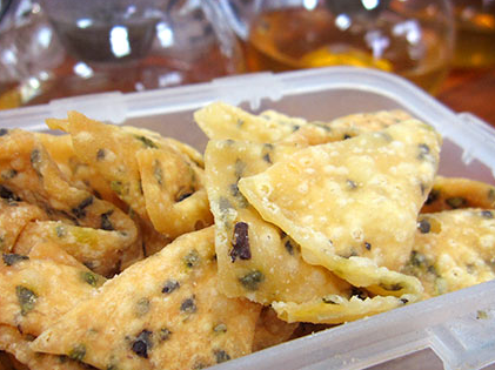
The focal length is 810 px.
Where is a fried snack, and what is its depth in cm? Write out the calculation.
Position in the image: (159, 318)
Opposite edges: (34, 349), (255, 304)
Size in pixels = √((255 - 34)² + (349 - 304)²) = 226 px
Actual size ≈ 5.1 cm
Distance from the camera = focal length · actual size / size in pixels = 810 · 5.1 / 226 = 18.3 cm
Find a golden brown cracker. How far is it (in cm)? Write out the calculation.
Position in the image: (254, 236)
Opposite edges: (212, 140), (287, 300)
Size in pixels = √((287 - 212)² + (300 - 140)²) = 177 px
Actual size ≈ 4.1 cm
Distance from the camera = focal length · actual size / size in pixels = 810 · 4.1 / 177 = 18.8 cm
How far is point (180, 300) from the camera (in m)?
0.186
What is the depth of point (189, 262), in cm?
18.9
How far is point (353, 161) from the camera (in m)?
0.203
